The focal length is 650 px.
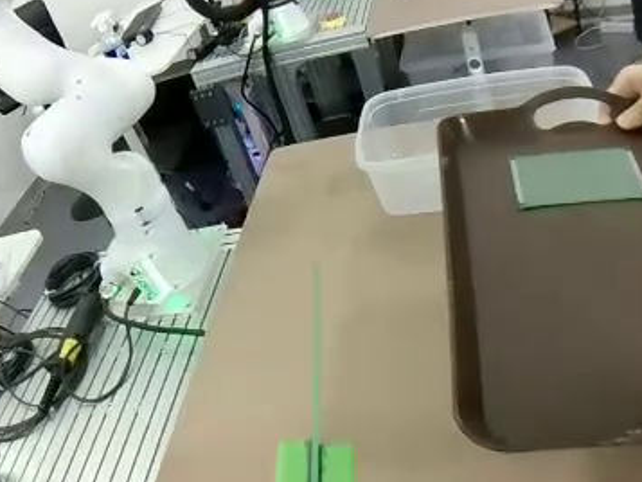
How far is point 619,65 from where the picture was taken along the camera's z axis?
275.1 cm

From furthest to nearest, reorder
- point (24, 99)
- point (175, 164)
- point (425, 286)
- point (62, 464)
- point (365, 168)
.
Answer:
point (175, 164)
point (24, 99)
point (62, 464)
point (365, 168)
point (425, 286)

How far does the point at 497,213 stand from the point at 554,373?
0.178 m

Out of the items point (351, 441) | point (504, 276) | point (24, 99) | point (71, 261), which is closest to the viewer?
point (504, 276)

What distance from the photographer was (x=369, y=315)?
29.20 inches

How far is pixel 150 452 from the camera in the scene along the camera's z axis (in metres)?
0.843

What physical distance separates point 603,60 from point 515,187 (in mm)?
2684

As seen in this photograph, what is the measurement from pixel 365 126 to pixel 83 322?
593 mm

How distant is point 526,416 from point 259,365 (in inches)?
16.10

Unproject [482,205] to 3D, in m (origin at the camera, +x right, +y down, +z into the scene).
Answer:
(0.141, -0.032, 0.550)

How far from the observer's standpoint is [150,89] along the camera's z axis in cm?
100.9

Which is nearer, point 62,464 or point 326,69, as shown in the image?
point 62,464

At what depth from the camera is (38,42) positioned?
0.944 metres

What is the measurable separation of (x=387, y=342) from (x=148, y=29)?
213.6 cm

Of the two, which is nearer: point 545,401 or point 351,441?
point 545,401

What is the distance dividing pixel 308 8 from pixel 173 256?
1.413 metres

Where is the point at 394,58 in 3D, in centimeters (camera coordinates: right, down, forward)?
(27.1, -67.5, 230.2)

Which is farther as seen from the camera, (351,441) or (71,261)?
(71,261)

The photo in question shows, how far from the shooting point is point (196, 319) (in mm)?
1035

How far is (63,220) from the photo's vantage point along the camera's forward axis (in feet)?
10.115

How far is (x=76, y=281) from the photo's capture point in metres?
1.203

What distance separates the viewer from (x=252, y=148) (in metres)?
2.353

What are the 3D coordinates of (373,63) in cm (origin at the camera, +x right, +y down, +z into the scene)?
(16.6, -56.6, 199.5)
